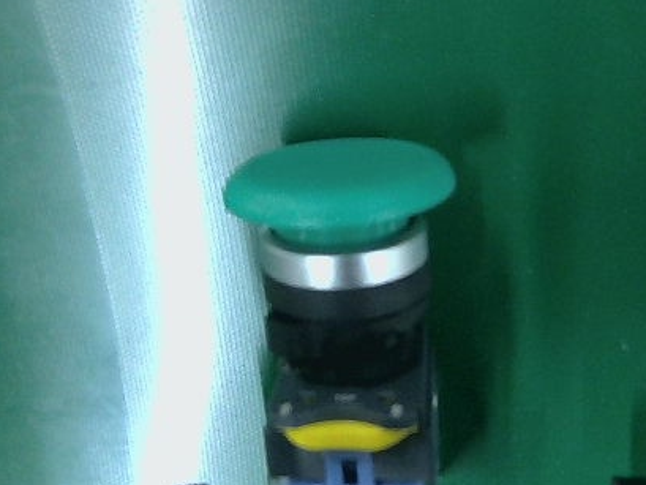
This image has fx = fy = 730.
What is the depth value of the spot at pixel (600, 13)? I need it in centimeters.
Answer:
~12.2 centimeters
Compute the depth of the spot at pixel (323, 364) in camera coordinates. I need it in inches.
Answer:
~5.0 inches
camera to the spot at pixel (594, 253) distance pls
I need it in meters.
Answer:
~0.136 meters
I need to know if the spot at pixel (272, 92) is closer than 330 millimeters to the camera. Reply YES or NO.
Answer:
YES
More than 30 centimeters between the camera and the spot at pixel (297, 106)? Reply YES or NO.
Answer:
NO
